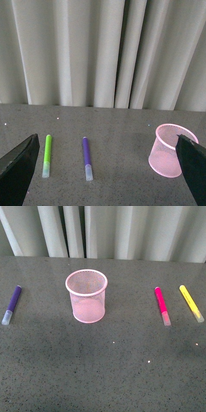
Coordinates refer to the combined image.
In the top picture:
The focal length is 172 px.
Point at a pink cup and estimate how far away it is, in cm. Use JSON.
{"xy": [169, 150], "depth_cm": 36.3}
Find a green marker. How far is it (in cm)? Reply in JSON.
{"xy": [46, 156], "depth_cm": 42.9}
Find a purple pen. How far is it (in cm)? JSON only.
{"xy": [87, 159], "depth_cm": 42.9}
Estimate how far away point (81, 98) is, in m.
0.66
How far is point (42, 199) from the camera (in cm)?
34.4
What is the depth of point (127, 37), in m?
0.53
